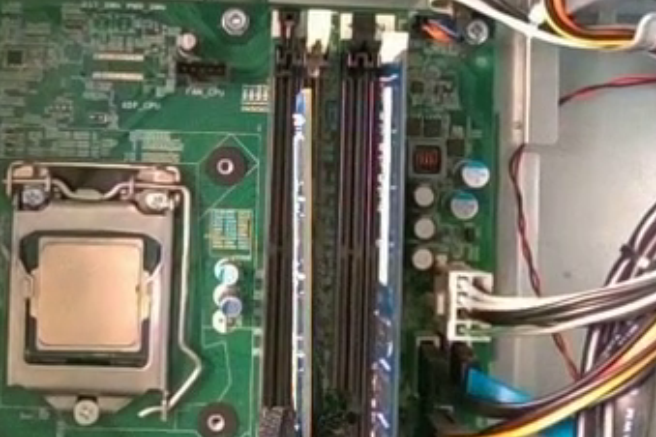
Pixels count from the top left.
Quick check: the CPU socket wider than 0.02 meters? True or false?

true

